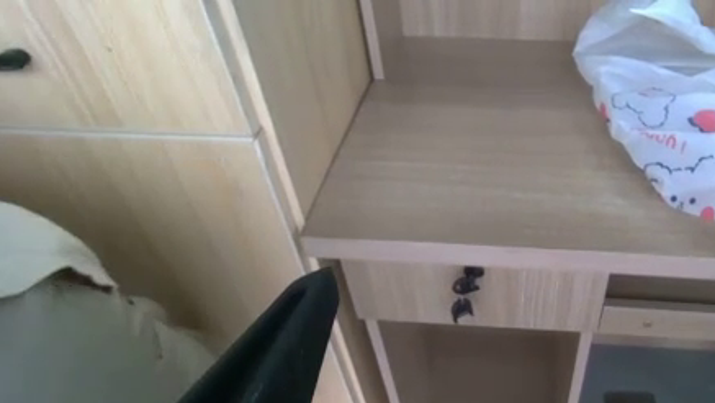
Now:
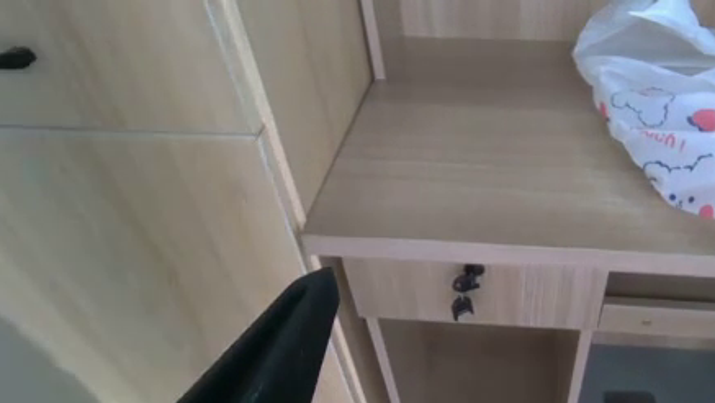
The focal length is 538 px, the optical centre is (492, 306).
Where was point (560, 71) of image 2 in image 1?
[560, 71]
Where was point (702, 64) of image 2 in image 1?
[703, 64]
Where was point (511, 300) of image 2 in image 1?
[510, 302]
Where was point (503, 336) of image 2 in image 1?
[503, 337]
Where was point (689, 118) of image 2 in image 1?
[690, 119]
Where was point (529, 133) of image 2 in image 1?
[529, 134]
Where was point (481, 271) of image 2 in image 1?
[481, 273]
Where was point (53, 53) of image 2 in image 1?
[48, 54]
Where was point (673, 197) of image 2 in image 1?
[674, 198]
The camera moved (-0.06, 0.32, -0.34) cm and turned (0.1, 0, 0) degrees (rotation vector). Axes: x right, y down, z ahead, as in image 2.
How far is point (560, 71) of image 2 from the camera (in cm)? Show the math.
Match in image 1: (560, 71)
Lens distortion: small
With the camera's turn undone = (560, 71) rotated by (-0.1, 0, 0) degrees = (560, 72)
Disparity in y = 72 - 71 = 1 px, too small to triangulate
Depth by eye ≈ 70.9 cm
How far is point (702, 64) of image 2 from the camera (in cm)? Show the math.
Match in image 1: (703, 64)
Lens distortion: small
With the camera's turn undone = (703, 64) rotated by (-0.1, 0, 0) degrees = (703, 65)
Disparity in x = 703 - 702 = 1 px, too small to triangulate
Depth by eye ≈ 53.9 cm
